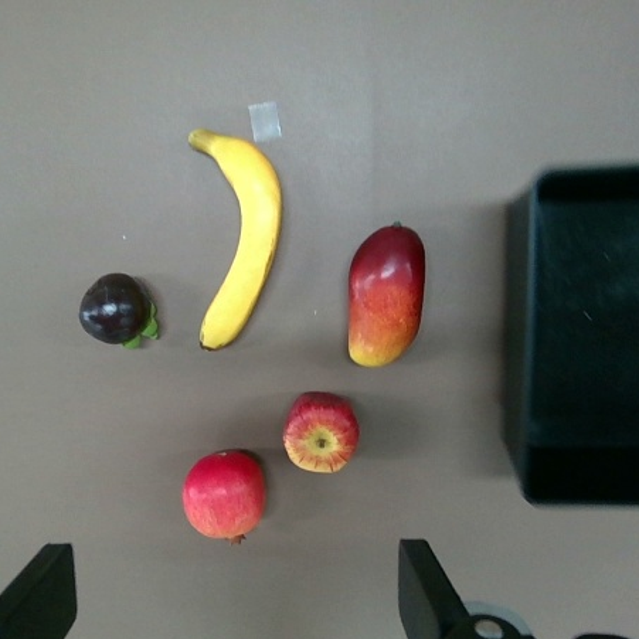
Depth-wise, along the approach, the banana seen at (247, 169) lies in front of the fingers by 30.6 centimetres.
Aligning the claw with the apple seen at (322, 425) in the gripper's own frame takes 5.0 centimetres to the right and 3.1 centimetres down.
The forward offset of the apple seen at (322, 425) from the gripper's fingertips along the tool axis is 29.8 centimetres.
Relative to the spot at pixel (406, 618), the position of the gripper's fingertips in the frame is higher.
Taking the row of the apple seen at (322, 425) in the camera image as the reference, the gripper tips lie below it.
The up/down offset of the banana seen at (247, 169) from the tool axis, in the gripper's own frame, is 18.2 centimetres up.
